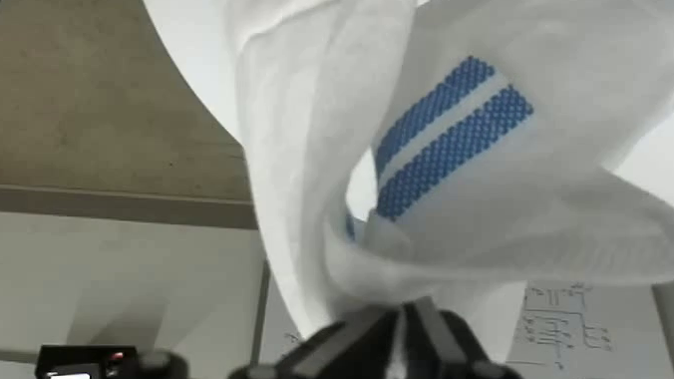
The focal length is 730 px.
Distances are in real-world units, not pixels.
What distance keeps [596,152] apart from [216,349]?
1523mm

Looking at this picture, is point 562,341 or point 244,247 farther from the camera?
point 244,247

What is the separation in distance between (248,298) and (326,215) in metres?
1.60

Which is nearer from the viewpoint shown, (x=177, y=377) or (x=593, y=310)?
(x=177, y=377)

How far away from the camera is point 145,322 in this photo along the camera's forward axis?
166.4cm

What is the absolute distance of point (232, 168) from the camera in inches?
74.09

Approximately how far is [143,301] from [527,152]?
1.63 metres

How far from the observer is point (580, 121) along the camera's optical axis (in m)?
0.20

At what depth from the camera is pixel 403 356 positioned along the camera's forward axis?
137mm

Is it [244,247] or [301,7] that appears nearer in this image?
[301,7]

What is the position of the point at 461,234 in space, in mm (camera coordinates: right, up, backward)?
(30, -11, -184)

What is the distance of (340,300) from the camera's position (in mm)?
171

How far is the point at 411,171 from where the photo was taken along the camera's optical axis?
18.9 centimetres

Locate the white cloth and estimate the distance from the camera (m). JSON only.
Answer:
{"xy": [459, 137], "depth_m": 0.193}

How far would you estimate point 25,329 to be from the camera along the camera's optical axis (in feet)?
5.32

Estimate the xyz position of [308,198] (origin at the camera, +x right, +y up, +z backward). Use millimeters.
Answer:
(-7, -2, -168)

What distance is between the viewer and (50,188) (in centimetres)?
198.0

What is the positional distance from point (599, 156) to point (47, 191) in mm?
1984
